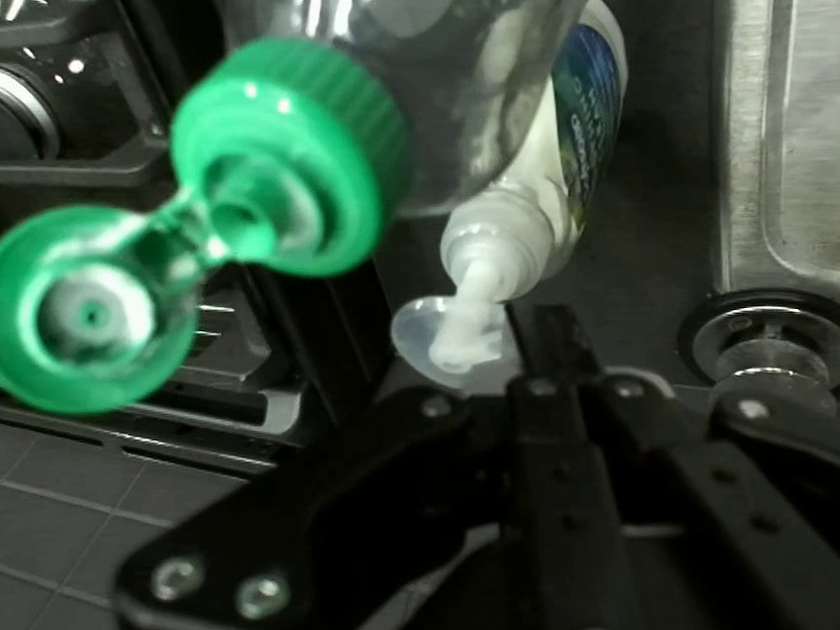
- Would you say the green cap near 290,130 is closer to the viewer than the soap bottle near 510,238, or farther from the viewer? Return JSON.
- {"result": "closer"}
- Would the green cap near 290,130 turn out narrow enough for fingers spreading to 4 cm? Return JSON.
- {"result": true}
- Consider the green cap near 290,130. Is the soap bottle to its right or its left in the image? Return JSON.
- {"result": "right"}
